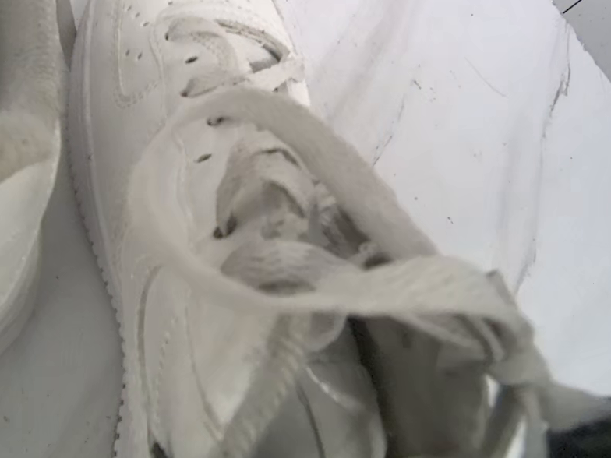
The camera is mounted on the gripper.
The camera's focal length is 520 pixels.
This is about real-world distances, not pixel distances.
**Question:** Straight-line distance, the spot at pixel column 97, row 438 to the spot at pixel column 65, row 431? A rough figure will do.
**Answer:** 11 mm

**Question:** What distance separates the spot at pixel column 68, row 435 from the camera?
(1) 102 mm
(2) 66 mm
(3) 42 mm
(4) 158 mm
**Answer:** 4

**Question:** Estimate how far from the lens the spot at pixel column 65, row 452 is.
(1) 73 mm
(2) 157 mm
**Answer:** 2

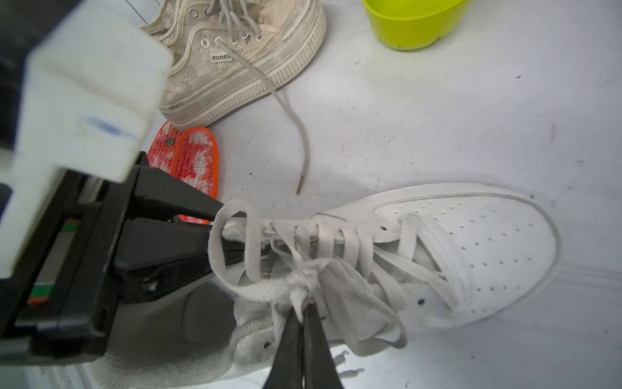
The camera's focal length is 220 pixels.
**Question:** Straight-line distance, the spot at pixel column 446, row 247 to the spot at pixel column 317, row 355?
(1) 208 mm
(2) 299 mm
(3) 145 mm
(4) 101 mm
**Answer:** 4

**Question:** What distance separates the spot at pixel column 347, row 38 from the camera?
(1) 120 mm
(2) 188 mm
(3) 77 mm
(4) 293 mm
**Answer:** 4

**Question:** Estimate how far from the lens the spot at pixel column 272, row 343 is.
(1) 70 mm
(2) 98 mm
(3) 50 mm
**Answer:** 2

